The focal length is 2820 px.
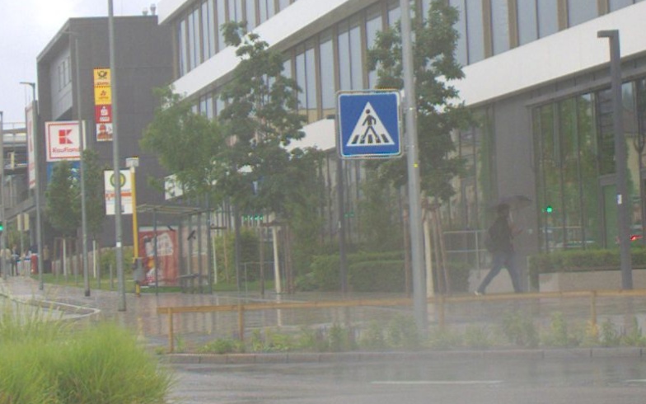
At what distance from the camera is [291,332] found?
34874mm

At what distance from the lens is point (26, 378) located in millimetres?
15827

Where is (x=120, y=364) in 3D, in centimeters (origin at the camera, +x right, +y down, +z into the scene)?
(-125, 100, 1748)

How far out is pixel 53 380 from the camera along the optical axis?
15.9 m

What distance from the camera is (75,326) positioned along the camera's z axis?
1954 centimetres

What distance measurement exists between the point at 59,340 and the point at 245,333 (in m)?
15.6

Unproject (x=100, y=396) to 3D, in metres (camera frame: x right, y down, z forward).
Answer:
(-1.36, 1.19, 17.29)

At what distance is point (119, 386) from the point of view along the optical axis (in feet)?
56.9

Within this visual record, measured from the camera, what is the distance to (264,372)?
3449 centimetres

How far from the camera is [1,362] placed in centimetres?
1621

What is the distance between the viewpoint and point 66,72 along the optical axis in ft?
112

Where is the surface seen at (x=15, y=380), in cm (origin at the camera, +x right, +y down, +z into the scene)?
(-172, 99, 1578)

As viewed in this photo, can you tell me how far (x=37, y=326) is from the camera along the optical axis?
1935 centimetres
